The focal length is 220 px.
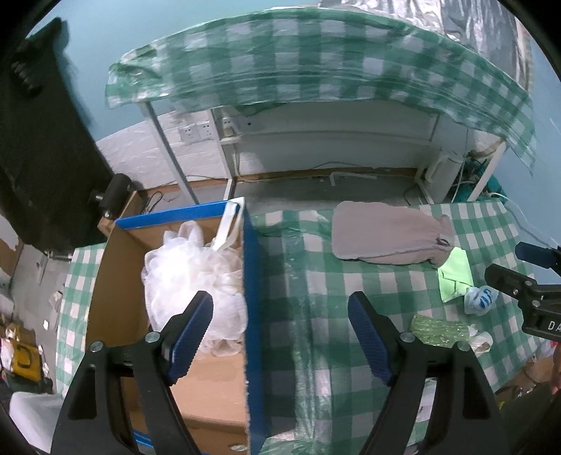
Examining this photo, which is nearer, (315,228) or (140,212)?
(315,228)

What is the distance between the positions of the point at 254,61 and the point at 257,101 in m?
0.07

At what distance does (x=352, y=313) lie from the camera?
104mm

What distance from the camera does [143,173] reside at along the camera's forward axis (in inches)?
35.80

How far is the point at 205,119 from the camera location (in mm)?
709

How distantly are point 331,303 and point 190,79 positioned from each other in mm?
405

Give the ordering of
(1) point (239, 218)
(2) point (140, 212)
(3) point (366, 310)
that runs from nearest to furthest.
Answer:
(3) point (366, 310)
(1) point (239, 218)
(2) point (140, 212)

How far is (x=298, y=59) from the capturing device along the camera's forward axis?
238 millimetres

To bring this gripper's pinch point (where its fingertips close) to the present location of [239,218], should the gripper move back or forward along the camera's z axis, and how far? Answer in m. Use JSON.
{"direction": "forward", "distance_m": 0.108}

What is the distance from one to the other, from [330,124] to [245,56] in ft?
1.86

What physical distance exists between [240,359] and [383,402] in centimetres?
20.8

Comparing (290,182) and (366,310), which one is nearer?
(366,310)

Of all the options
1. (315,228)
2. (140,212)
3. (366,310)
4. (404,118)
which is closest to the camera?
(366,310)

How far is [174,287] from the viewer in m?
0.20

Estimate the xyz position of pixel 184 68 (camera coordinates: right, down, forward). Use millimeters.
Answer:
(-152, -267, 240)

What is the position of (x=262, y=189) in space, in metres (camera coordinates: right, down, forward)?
(-0.074, -0.203, 0.936)

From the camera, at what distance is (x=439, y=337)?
0.23 meters

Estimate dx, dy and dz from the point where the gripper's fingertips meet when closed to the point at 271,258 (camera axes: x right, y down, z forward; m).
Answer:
(-0.013, 0.000, 0.199)

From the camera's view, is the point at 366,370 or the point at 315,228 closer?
the point at 366,370

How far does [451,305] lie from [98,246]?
0.74 m

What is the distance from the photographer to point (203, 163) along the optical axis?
89.4 centimetres

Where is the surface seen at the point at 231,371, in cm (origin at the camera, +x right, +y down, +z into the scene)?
(-6.6, 18.5, 24.6)

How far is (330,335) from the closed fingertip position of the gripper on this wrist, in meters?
0.17

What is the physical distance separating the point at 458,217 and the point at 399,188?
595 mm

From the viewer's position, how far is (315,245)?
1.082 feet

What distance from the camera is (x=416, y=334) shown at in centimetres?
24.4

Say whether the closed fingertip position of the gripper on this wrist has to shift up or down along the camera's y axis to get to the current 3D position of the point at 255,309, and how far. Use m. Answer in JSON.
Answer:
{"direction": "down", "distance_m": 0.057}
